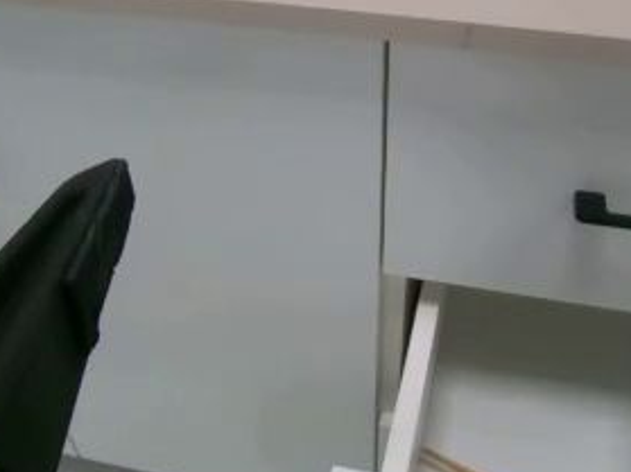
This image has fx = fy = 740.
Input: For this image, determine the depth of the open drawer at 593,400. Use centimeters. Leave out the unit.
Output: 70.7
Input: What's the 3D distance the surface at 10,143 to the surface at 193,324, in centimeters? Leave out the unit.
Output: 22.7
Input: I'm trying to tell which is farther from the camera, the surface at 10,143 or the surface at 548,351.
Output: surface at 548,351
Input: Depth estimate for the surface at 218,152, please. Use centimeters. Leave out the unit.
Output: 56.0
